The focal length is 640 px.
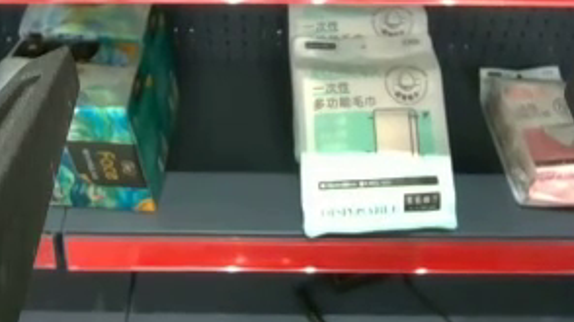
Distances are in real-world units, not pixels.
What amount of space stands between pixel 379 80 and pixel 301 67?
9.1 cm

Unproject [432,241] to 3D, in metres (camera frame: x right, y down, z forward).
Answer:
(0.166, 0.089, 0.736)

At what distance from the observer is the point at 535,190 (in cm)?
76.0

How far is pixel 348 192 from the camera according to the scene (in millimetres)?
720

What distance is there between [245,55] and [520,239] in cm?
41.9

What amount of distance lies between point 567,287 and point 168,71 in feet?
2.620

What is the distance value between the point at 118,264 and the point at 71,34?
26.4cm

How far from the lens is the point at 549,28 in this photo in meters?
0.854

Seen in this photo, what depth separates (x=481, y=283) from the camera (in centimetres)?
112.8

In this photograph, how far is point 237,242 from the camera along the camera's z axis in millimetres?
725

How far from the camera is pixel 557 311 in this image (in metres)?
1.114

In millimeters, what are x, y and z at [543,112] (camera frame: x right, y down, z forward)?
(325, -62, 806)

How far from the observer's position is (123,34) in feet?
2.101

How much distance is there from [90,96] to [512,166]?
1.652ft

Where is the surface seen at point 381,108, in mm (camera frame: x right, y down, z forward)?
(110, -61, 732)

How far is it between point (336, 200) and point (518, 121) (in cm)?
26.2

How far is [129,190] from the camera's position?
0.705 meters

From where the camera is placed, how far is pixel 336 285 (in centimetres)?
110.2
